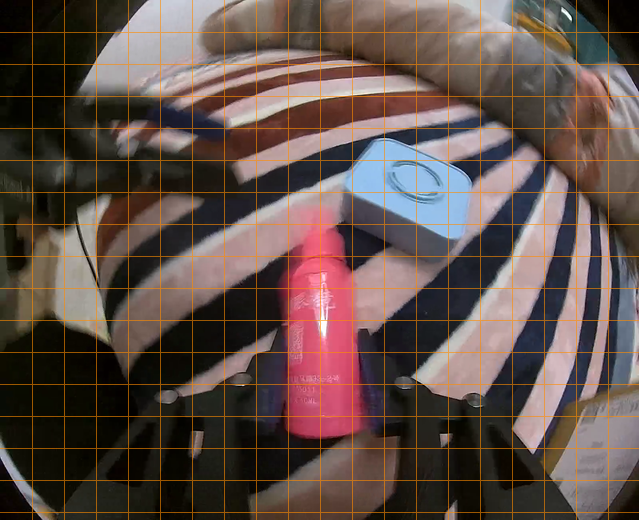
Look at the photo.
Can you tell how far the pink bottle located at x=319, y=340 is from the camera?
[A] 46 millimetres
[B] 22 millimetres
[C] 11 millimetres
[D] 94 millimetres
[D]
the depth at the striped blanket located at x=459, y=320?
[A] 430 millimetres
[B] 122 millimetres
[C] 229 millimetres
[B]
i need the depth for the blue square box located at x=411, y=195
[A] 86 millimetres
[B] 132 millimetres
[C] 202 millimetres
[B]
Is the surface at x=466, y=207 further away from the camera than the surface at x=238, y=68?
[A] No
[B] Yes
[A]
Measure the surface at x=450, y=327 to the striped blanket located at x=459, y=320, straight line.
8 millimetres
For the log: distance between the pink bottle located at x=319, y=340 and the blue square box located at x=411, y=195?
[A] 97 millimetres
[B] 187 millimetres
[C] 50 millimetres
[A]
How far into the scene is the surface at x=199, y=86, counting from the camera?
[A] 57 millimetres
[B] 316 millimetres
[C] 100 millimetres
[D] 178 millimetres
[B]
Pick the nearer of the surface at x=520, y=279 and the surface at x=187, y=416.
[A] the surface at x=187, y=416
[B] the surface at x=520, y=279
[A]
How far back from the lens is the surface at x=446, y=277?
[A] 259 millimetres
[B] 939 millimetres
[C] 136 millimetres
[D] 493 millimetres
[C]
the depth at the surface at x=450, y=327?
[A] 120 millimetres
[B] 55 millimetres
[A]
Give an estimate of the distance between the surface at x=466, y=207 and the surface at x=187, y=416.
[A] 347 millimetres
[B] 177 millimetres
[B]
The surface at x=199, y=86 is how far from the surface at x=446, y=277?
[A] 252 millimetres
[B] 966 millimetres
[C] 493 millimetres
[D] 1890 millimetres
[C]
